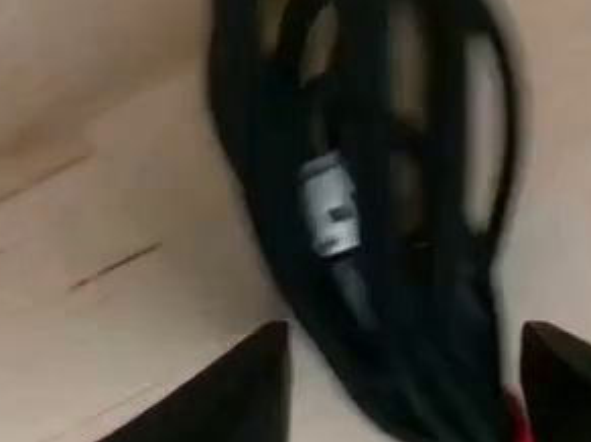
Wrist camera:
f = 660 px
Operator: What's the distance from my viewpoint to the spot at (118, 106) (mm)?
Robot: 98 mm
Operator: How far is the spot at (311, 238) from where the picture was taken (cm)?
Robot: 9.7 cm
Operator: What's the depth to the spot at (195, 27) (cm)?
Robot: 9.6 cm
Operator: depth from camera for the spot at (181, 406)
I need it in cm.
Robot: 7.4 cm
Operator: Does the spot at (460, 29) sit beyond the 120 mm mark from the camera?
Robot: no
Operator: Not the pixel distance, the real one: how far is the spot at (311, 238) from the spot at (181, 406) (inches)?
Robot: 1.3 in
